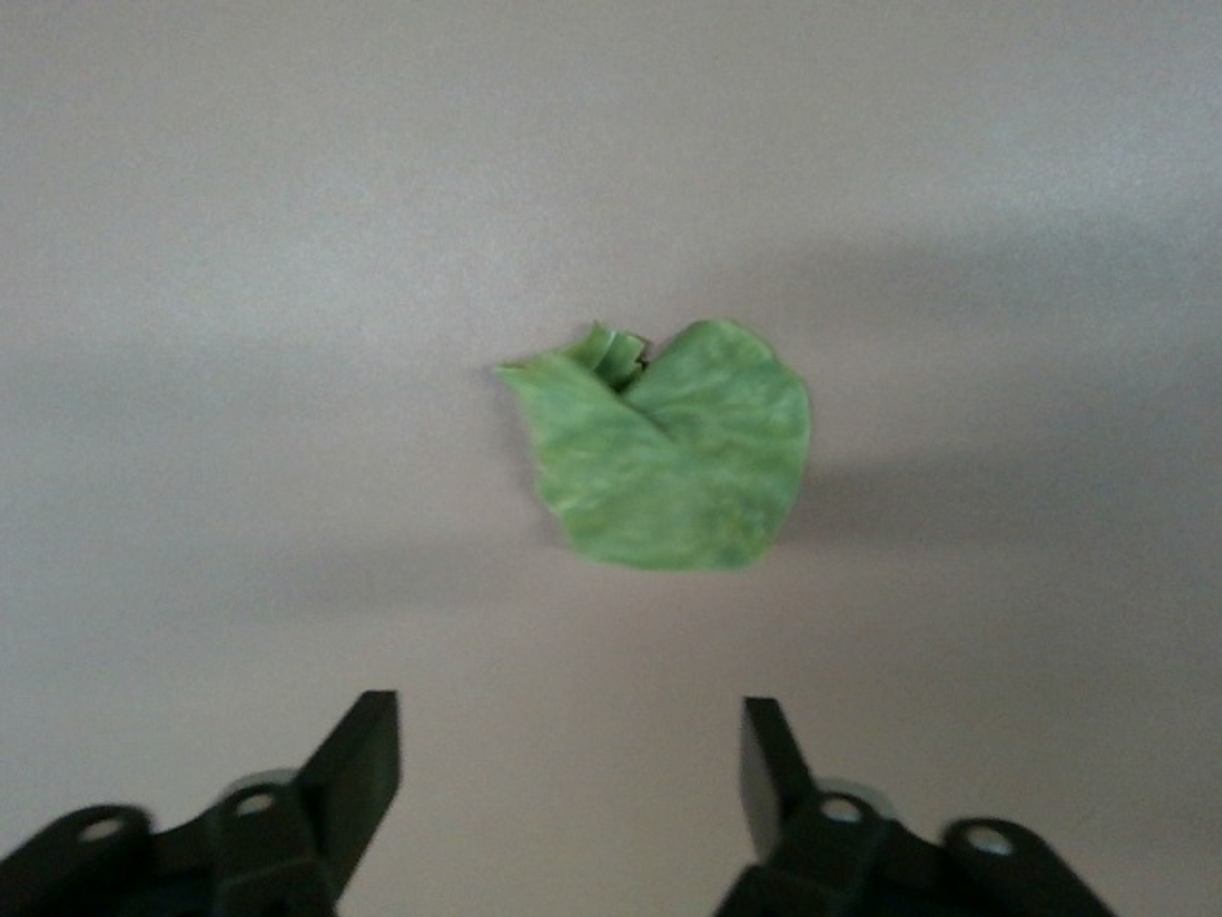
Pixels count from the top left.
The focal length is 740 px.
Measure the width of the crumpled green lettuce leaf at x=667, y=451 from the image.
The crumpled green lettuce leaf at x=667, y=451: about 11.5 centimetres.
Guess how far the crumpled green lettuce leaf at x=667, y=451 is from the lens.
29.2 centimetres from the camera.
